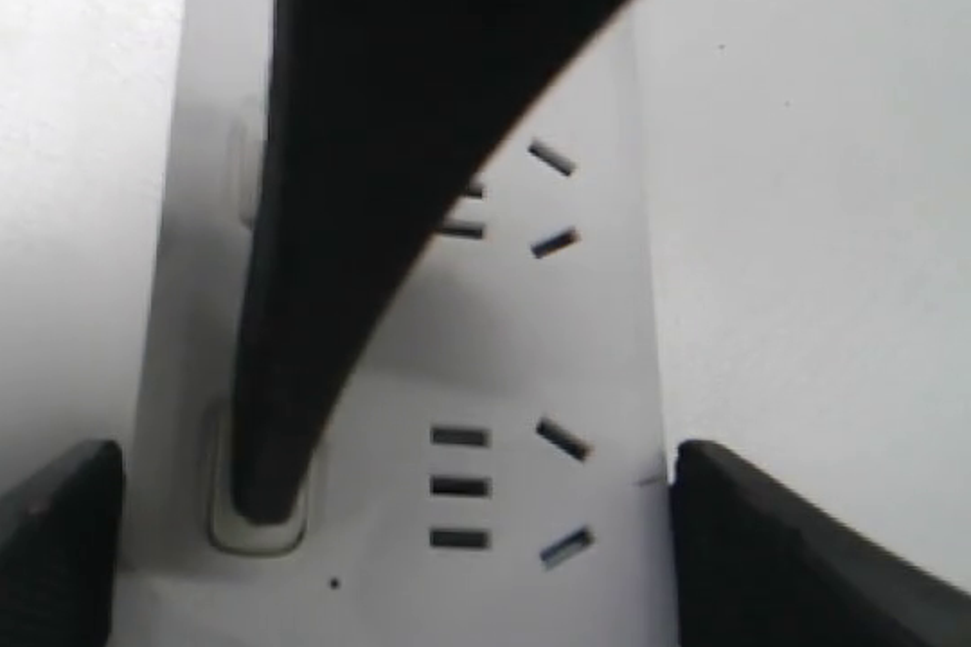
Q: what correction lines the end effector up with the power strip? horizontal and vertical
In inches, please.
A: 0.3 inches right and 0.0 inches down, roughly.
